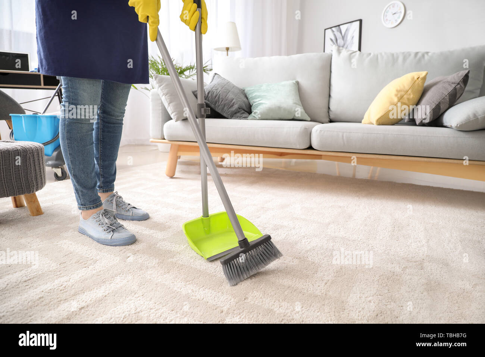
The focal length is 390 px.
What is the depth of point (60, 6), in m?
1.27
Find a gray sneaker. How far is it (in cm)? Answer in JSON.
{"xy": [106, 229], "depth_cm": 140.7}
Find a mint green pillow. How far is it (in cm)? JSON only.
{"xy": [276, 101], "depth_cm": 236.5}
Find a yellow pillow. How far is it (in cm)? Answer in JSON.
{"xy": [395, 96], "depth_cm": 204.3}
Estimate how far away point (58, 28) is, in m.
1.28
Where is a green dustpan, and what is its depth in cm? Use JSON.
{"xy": [222, 223], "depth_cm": 144.8}
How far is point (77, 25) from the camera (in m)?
1.30
